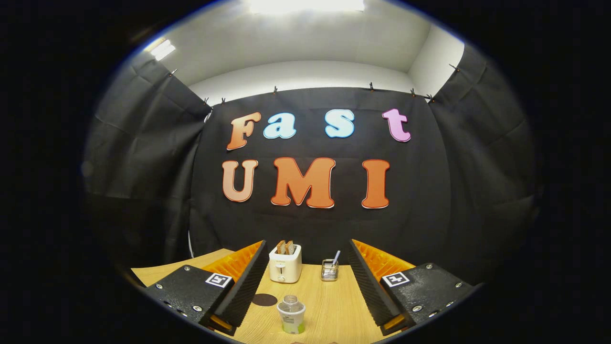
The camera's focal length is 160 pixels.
**Question:** Roughly how far is the white toaster @ 285,263 from pixel 198,125 in the actual scene?
[A] 28.0 in [B] 59.0 in
**Answer:** B

**Question:** Estimate depth: pixel 340,85.
[A] 36.6 in [B] 51.3 in
**Answer:** B

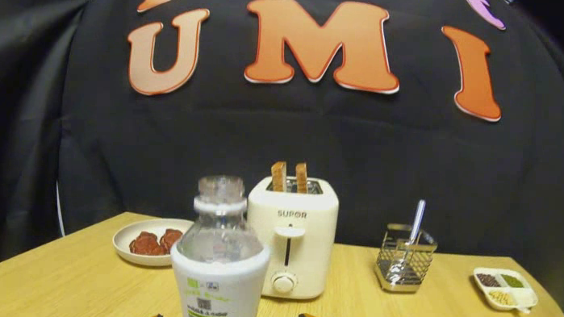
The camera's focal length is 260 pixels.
**Question:** Roughly how far is the spoon @ 416,222 from the white toaster @ 292,244 in the actual scene?
[A] 5.1 in [B] 2.7 in [C] 9.7 in [D] 18.5 in
**Answer:** C

**Question:** Estimate depth: the white toaster @ 292,244.
[A] 17.3 in [B] 26.7 in [C] 41.2 in [D] 11.3 in
**Answer:** D

